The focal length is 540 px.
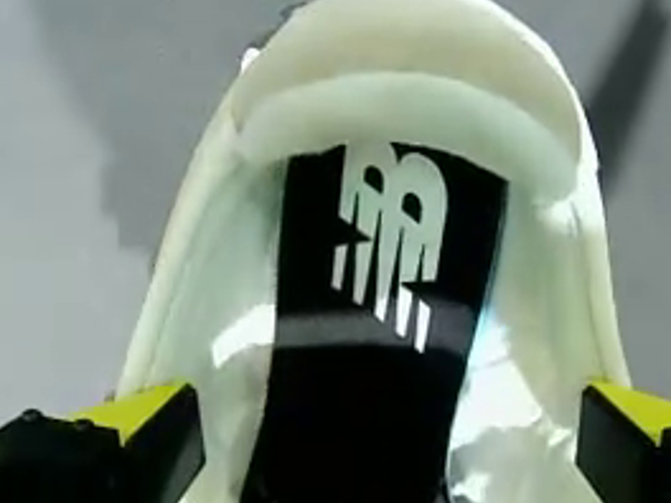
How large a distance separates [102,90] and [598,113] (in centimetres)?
18.0

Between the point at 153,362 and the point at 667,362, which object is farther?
the point at 667,362

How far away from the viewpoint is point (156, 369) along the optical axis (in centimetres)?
10.8

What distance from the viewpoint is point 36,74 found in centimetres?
17.2

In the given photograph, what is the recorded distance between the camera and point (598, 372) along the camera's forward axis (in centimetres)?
10.5

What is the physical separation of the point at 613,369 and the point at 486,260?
0.05 metres

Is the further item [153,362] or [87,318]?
[87,318]

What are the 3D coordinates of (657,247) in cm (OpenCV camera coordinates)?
(12.6, 0.1, 18.6)

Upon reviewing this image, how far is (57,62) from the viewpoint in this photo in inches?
6.75

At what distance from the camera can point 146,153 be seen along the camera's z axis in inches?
7.05

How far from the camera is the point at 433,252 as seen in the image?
143 mm

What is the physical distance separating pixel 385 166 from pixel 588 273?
6.0 cm

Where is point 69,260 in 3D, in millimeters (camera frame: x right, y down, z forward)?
(-101, 5, 188)

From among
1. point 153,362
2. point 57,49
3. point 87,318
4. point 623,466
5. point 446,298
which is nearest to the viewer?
point 623,466

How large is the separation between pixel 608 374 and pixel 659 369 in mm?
126

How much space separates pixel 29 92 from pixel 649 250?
0.810 feet

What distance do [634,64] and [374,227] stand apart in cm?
12.1

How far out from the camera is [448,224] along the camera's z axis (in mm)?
141

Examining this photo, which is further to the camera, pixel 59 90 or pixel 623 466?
pixel 59 90

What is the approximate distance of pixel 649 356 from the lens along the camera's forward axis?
197 mm

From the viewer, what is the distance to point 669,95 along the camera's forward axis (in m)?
0.17

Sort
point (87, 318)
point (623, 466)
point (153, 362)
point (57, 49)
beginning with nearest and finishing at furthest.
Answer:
point (623, 466), point (153, 362), point (57, 49), point (87, 318)

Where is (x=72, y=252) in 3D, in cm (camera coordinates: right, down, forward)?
(-10.0, 0.2, 18.7)
